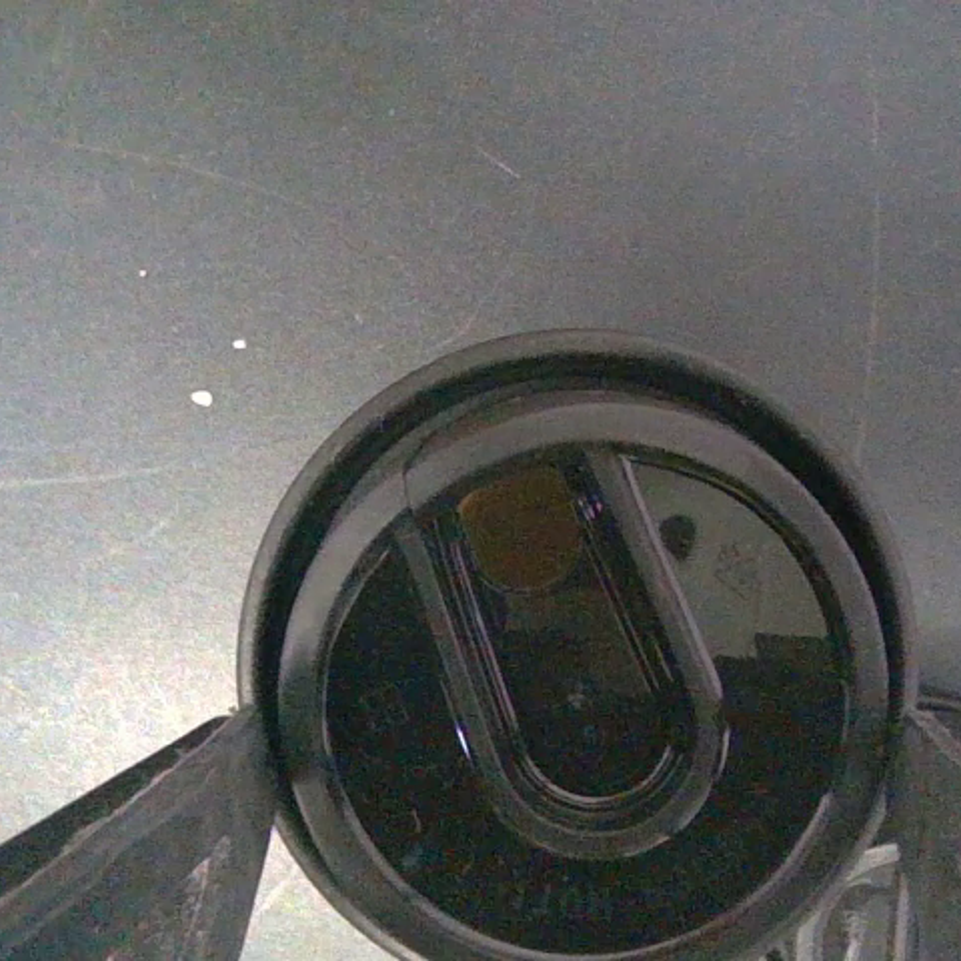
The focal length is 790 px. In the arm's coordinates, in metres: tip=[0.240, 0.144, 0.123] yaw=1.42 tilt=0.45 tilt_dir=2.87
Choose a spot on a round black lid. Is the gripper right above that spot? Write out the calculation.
Round black lid: at (577, 663)
Going straight down, the gripper lands at: (581, 755)
Error right in the picture: about -0.001 m
Error up in the picture: about 0.012 m
Picture right, in the arm's axes = (cos(yaw), sin(yaw)) = (cos(1.42), sin(1.42)) = (0.150, 0.989)
Picture up, in the arm's axes = (-sin(yaw), cos(yaw)) = (-0.989, 0.150)
Move = error right * picture right + error up * picture up = -0.001 * (0.150, 0.989) + 0.012 * (-0.989, 0.150) = (-0.012, 0.001) m
Target = tip + move = (0.240, 0.144) + (-0.012, 0.001) = (0.228, 0.145) m
Distance to move = sqrt((-0.012)^2 + 0.001^2) = 0.012 m
Lined up (within 0.02 m)? 0.012 < 0.02, so yes
